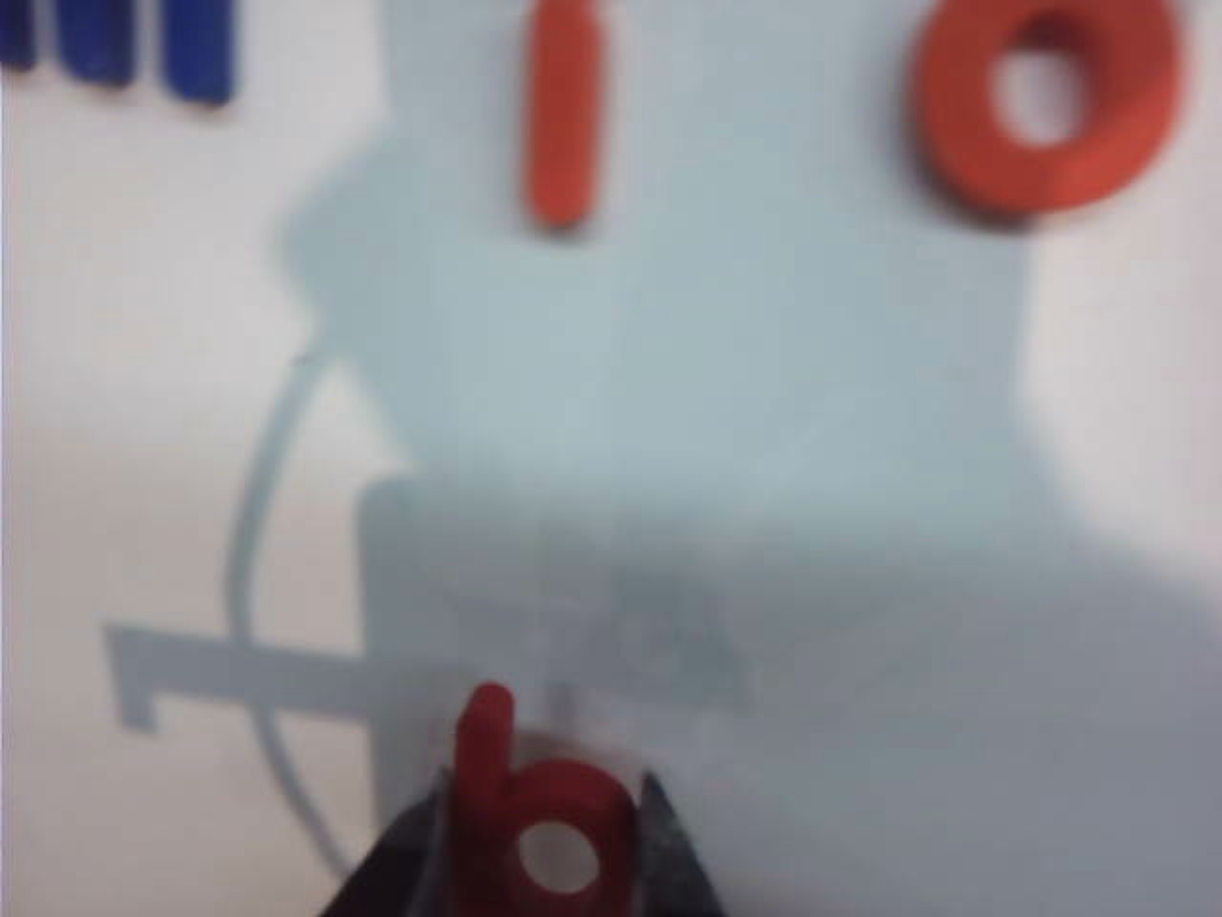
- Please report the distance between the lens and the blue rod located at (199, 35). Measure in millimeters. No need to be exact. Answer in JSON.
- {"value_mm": 95}
